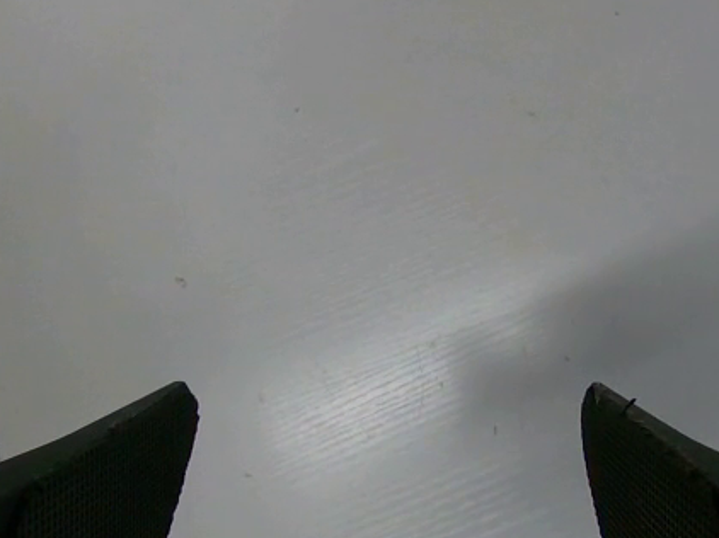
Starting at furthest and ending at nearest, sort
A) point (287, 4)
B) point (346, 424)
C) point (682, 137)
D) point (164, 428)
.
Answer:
point (287, 4) > point (346, 424) > point (682, 137) > point (164, 428)

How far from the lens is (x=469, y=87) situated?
1.169 ft

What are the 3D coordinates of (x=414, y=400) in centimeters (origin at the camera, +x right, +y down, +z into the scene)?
(2.9, 6.9, 34.7)

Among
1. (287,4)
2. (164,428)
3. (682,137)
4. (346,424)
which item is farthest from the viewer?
(287,4)

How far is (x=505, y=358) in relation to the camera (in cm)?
33.6

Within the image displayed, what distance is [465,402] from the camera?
1.114 ft

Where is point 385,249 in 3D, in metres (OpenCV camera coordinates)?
(0.014, -0.010, 0.360)

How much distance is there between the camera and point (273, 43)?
0.392 meters

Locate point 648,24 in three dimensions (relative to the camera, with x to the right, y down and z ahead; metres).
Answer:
(0.145, -0.122, 0.332)

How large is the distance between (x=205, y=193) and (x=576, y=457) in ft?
0.820

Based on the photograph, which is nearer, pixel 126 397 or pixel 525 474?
pixel 525 474

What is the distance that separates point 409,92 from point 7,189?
0.849 feet

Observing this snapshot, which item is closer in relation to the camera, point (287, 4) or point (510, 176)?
point (510, 176)

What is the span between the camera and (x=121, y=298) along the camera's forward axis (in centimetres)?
40.4

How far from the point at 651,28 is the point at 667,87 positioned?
3.2cm

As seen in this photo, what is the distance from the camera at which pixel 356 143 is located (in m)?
0.371

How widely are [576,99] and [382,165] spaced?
0.348 feet

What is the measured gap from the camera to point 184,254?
0.395 metres

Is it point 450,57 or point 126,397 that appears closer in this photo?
point 450,57

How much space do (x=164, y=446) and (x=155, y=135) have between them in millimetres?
309

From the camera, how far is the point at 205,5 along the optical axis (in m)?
0.407

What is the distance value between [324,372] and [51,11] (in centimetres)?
28.4

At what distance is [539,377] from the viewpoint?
1.083 feet
